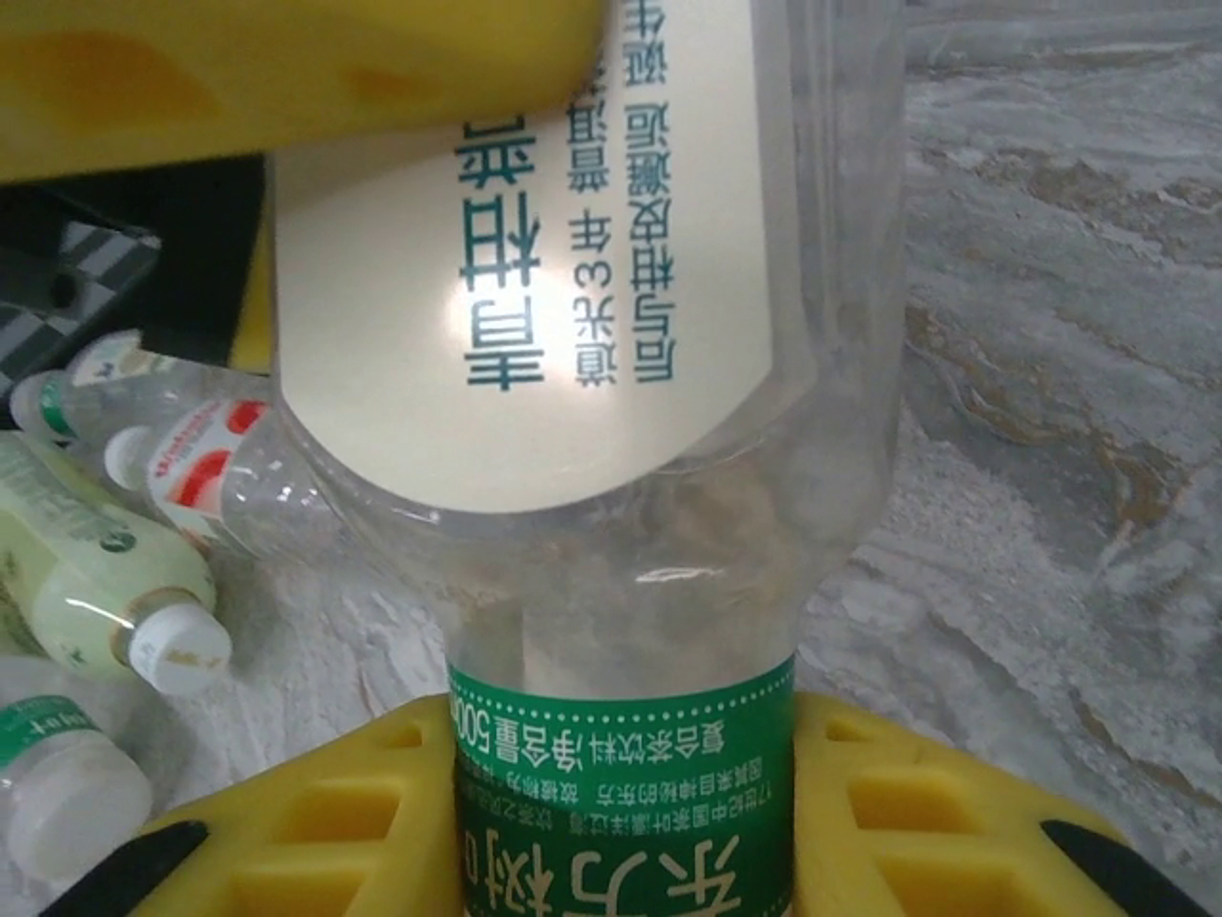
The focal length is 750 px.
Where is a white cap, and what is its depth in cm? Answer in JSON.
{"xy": [180, 648], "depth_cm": 27.1}
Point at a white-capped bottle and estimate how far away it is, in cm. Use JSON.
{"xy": [117, 386], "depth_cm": 36.8}
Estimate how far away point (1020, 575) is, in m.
0.22
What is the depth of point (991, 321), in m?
0.28
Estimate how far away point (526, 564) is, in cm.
6.2
